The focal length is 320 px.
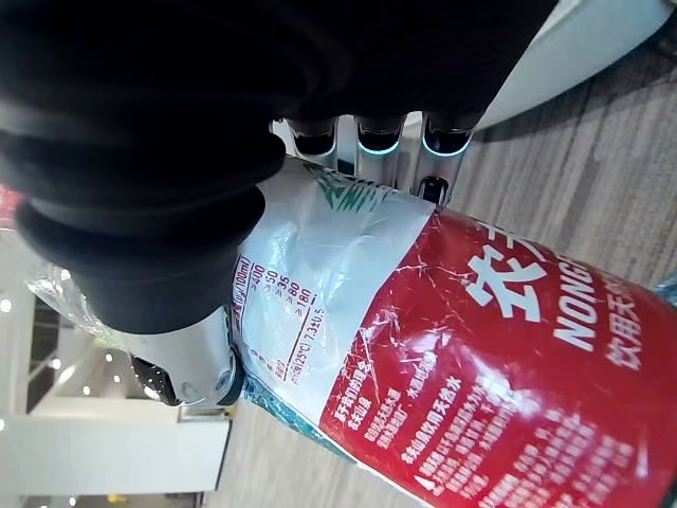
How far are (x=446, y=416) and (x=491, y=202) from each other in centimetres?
84.0

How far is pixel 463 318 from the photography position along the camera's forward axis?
7.3cm

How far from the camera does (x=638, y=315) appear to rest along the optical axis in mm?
73

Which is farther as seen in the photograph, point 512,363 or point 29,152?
point 512,363

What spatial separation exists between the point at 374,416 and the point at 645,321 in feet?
0.22

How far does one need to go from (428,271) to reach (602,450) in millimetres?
51

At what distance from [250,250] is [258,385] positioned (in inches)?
1.48

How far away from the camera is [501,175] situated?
78.3cm

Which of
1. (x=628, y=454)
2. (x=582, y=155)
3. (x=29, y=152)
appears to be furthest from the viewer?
(x=582, y=155)

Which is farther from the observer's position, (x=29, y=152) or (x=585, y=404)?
(x=585, y=404)

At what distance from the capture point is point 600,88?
59.7cm

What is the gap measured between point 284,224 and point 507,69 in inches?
2.58

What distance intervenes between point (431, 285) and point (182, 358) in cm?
6.0

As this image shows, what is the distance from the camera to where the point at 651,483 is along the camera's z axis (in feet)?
0.21

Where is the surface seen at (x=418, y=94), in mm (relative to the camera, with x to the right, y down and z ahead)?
(21, -40, 75)

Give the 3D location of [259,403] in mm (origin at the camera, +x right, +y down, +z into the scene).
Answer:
(-20, 40, 91)

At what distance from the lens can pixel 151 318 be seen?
0.199 feet

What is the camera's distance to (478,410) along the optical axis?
2.72 inches

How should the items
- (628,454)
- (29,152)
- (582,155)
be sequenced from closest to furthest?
(29,152) < (628,454) < (582,155)

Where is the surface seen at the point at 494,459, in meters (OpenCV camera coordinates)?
(0.037, 0.043, 0.071)

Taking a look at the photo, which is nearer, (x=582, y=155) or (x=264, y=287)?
(x=264, y=287)

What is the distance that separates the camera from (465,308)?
0.244ft

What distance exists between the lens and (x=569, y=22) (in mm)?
353
